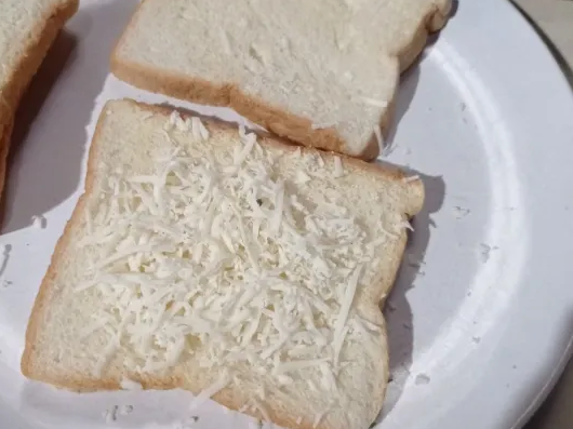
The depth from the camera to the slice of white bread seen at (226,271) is 34.1 centimetres.
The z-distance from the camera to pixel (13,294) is 36.5 centimetres.
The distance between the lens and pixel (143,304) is 33.5 centimetres.
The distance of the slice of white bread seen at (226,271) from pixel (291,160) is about 4.7 centimetres.
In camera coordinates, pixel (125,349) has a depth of 34.3 centimetres.
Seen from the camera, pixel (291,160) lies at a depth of 36.3 centimetres.
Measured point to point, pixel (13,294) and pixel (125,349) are 4.8 centimetres apart.
